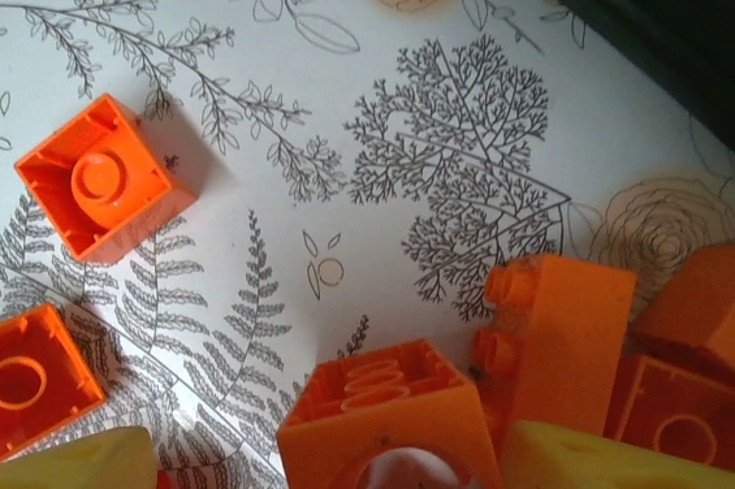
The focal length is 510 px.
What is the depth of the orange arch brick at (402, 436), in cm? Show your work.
True span: about 3.2 cm
Edge pixels: (282, 464), (485, 417)
Span in the image = sqrt((485 - 282)^2 + (464 - 417)^2) = 208 px
Distance = focal length * true span / span in the image = 510 * 3.2 / 208 = 7.8 cm
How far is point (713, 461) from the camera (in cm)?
11.1
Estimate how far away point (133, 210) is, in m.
0.14
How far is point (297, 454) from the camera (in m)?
0.08
